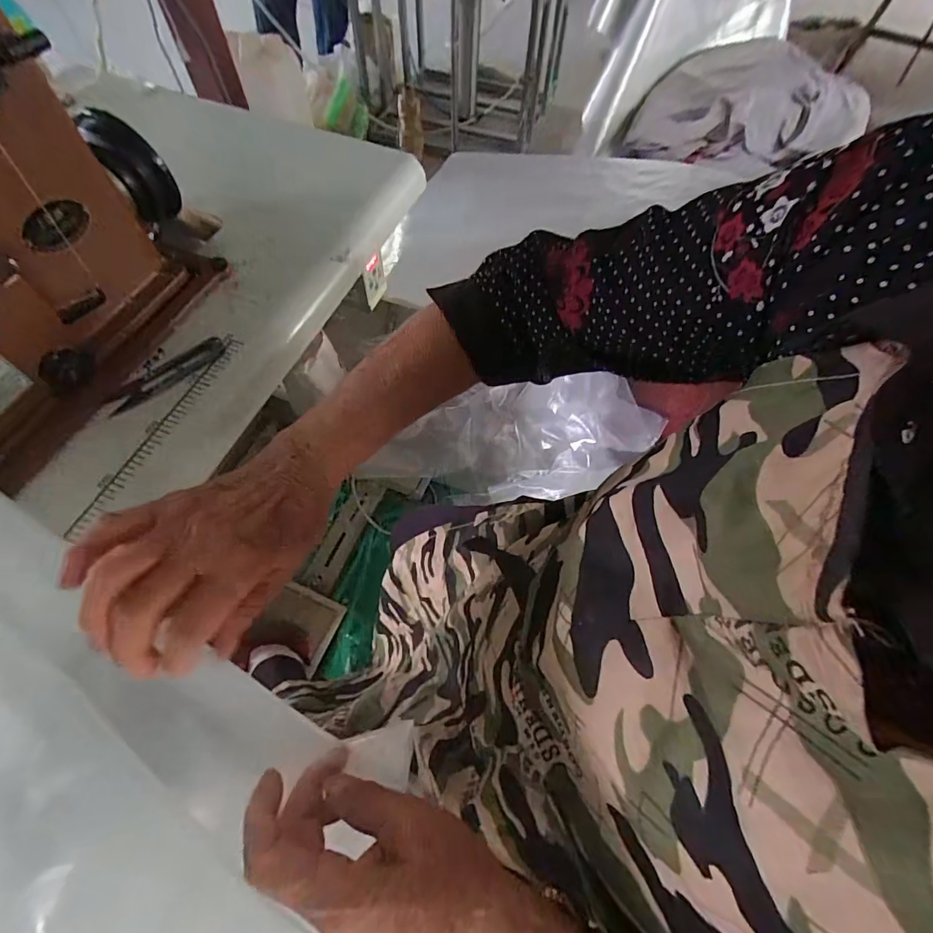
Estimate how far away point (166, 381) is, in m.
0.386
